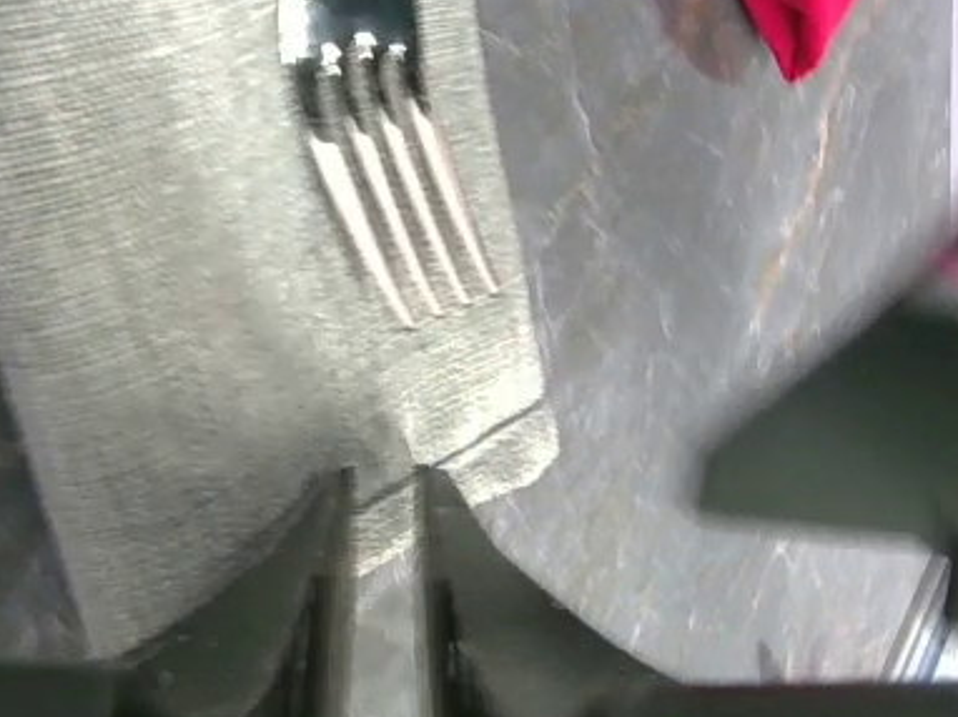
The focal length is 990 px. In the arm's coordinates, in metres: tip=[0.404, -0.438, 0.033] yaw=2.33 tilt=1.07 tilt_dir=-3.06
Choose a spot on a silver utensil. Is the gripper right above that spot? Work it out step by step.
Silver utensil: at (347, 16)
Where the gripper would land: (381, 495)
Gap right in the picture ≈ -0.009 m
Gap up in the picture ≈ 0.069 m
Picture right, in the arm's axes = (cos(yaw), sin(yaw)) = (cos(2.33), sin(2.33)) = (-0.688, 0.725)
Picture up, in the arm's axes = (-sin(yaw), cos(yaw)) = (-0.725, -0.688)
Move = gap right × picture right + gap up × picture up = -0.009 × (-0.688, 0.725) + 0.069 × (-0.725, -0.688) = (-0.044, -0.054) m
New position = tip + move = (0.404, -0.438) + (-0.044, -0.054) = (0.360, -0.492) m
Distance to move = √((-0.044)² + (-0.054)²) = 0.070 m
Lined up (within 0.02 m)? 0.070 ≥ 0.02, so no
